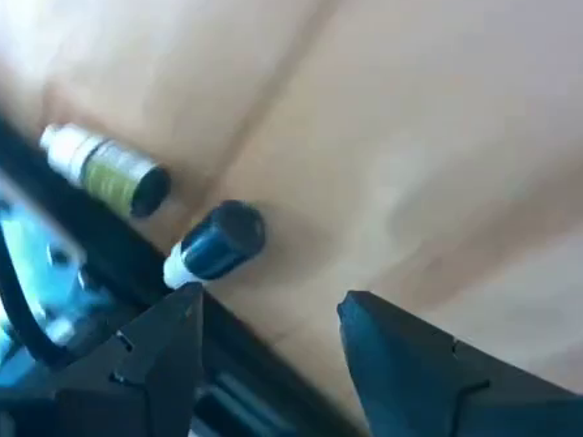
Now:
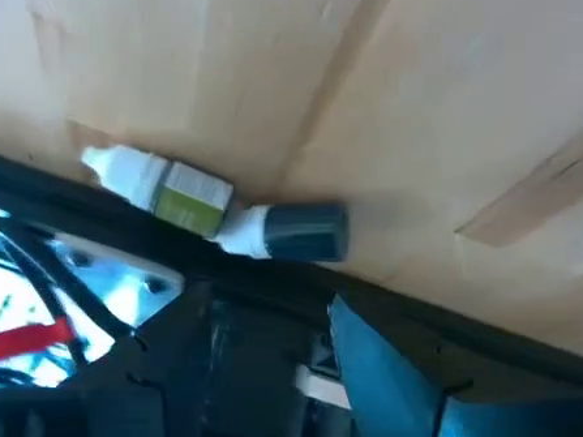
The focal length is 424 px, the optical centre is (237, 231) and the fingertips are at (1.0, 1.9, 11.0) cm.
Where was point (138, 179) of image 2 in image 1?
[75, 149]
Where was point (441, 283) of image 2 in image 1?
[317, 363]
